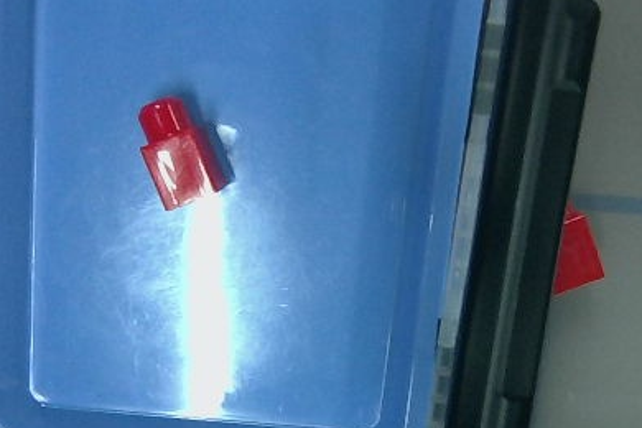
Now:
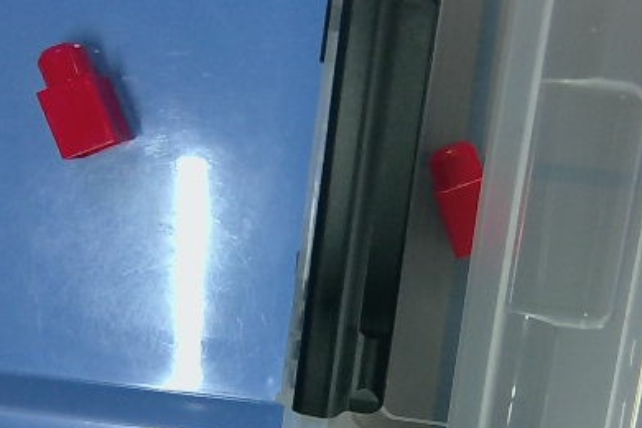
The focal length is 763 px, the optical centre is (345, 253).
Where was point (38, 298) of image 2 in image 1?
[135, 339]
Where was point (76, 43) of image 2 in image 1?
[175, 97]
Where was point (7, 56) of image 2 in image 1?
[103, 107]
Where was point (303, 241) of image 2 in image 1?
[450, 312]
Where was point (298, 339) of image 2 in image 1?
[442, 403]
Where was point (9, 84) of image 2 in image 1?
[105, 134]
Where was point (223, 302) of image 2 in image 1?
[315, 339]
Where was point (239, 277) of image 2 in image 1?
[331, 315]
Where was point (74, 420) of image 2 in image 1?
out of view
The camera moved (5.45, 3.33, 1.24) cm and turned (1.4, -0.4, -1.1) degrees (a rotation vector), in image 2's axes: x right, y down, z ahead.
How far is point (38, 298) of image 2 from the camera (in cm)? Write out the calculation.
Match in image 1: (135, 339)
Lens distortion: small
With the camera's turn undone = (135, 339) rotated by (-1.4, 0.4, 1.1) degrees = (138, 354)
Parallax in x = 138 - 38 = 100 px
Pixels from centre = 138 - 345 = -207 px
Depth = (focal length * move right - pixels from centre * move ahead) / parallax = (763 * 5.45 - (-207) * 1.24) / 100 = (4158.35 - (-256.68)) / 100 = 4415.03 / 100 = 44.2 cm
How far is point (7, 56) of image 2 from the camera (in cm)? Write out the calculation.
Match in image 1: (103, 107)
Lens distortion: small
With the camera's turn undone = (103, 107) rotated by (-1.4, 0.4, 1.1) degrees = (113, 122)
Parallax in x = 113 - 7 = 106 px
Pixels from centre = 113 - 345 = -232 px
Depth = (focal length * move right - pixels from centre * move ahead) / parallax = (763 * 5.45 - (-232) * 1.24) / 106 = (4158.35 - (-287.68)) / 106 = 4446.03 / 106 = 41.9 cm
